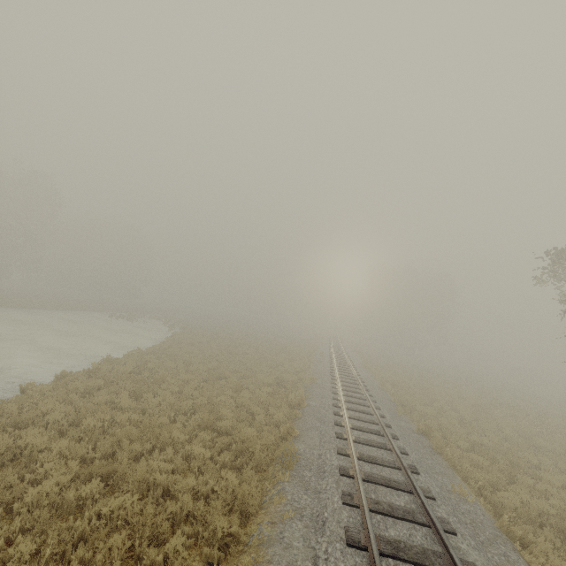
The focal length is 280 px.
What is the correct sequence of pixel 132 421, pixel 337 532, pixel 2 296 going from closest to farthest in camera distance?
pixel 337 532 < pixel 132 421 < pixel 2 296

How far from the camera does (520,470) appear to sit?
10.6 metres

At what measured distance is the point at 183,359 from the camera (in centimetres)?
1923

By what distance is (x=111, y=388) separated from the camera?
38.8ft

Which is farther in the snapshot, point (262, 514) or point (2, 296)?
point (2, 296)

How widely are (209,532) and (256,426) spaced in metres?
5.10

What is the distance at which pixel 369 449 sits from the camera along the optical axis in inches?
384

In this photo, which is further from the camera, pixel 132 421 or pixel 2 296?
pixel 2 296

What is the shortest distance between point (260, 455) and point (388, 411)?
9.31 metres

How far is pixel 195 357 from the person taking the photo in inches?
796

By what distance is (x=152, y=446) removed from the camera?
8.68m

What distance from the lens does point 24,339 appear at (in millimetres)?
20625

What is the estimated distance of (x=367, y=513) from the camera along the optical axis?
6.09m

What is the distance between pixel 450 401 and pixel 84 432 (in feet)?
68.9

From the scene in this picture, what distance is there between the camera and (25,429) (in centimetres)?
808

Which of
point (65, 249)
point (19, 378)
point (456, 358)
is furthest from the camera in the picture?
point (456, 358)

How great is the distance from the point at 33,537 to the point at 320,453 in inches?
279

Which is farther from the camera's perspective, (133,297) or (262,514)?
(133,297)

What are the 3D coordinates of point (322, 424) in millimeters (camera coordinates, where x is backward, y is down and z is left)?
(-11539, 5788, -1605)

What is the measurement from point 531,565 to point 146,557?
7788mm
